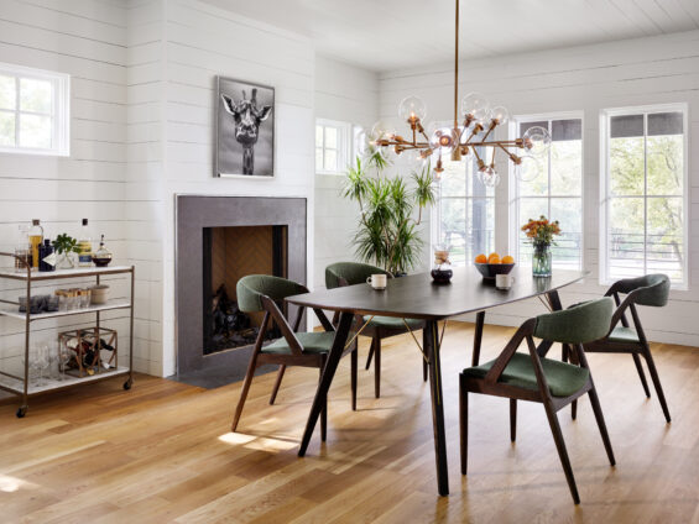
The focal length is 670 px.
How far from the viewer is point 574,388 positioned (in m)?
2.89

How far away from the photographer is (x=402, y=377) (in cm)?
476

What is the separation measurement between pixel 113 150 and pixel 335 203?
8.68 ft

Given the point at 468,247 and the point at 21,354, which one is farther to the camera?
the point at 468,247

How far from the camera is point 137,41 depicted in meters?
4.76

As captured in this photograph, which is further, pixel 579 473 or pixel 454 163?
pixel 454 163

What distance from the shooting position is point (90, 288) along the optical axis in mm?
4341

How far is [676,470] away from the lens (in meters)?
3.07

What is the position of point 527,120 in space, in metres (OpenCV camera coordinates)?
(1.78, -1.41, 6.67)

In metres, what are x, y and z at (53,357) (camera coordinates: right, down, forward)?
(-1.90, 0.62, 4.31)

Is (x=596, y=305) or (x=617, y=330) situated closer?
(x=596, y=305)

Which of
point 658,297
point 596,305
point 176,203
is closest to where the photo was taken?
point 596,305

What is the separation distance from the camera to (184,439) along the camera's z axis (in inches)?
137

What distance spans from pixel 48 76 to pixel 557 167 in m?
4.55

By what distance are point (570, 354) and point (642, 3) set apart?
9.37 ft

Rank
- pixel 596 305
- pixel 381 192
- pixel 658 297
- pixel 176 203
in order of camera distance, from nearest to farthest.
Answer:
pixel 596 305, pixel 658 297, pixel 176 203, pixel 381 192

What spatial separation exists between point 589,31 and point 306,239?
10.0ft

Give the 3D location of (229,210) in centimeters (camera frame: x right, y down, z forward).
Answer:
(-92, -39, 513)

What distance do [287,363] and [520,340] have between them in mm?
1239

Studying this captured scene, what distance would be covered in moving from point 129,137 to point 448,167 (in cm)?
356

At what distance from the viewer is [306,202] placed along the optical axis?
5.87m

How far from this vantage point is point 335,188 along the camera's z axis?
272 inches

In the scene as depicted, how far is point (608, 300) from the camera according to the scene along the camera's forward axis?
117 inches
